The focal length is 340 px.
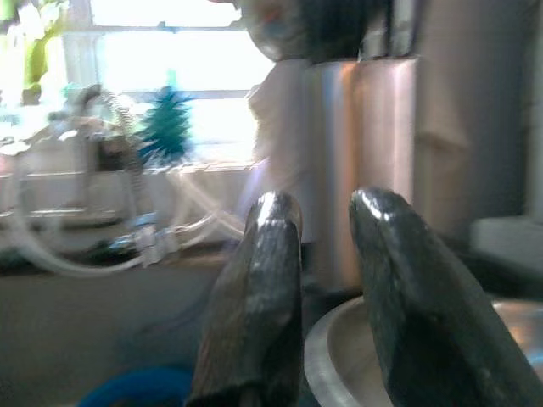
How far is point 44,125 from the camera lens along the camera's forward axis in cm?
48.3

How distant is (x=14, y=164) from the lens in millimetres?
476

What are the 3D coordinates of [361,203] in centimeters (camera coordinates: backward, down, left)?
(-9.1, 0.1, -2.5)

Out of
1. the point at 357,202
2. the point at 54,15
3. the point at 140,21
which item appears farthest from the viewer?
the point at 140,21

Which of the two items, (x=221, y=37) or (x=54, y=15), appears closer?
(x=54, y=15)

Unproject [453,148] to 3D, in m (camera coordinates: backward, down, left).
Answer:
(-0.460, -0.068, -0.251)

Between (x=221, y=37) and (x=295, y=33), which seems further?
(x=221, y=37)

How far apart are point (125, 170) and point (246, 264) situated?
1.713ft

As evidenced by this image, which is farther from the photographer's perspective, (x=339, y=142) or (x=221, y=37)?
(x=221, y=37)

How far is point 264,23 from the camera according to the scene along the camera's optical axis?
420 millimetres

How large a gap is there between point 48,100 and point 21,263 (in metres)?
0.237

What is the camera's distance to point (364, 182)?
334mm

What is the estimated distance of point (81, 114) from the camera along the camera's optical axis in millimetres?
487

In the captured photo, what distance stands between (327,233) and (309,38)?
20.9 centimetres

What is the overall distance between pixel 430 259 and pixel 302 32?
0.407m

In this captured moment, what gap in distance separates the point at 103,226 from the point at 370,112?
0.409m

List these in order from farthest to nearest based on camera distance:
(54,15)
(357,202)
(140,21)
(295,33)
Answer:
(140,21) > (54,15) > (295,33) > (357,202)

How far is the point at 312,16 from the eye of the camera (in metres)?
0.349

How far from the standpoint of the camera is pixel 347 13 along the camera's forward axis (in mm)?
344

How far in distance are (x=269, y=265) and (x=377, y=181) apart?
0.959 feet

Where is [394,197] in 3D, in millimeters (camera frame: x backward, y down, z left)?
(-84, 0, -31)

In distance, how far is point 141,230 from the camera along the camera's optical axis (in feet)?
1.181

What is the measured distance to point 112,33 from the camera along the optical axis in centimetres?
58.4
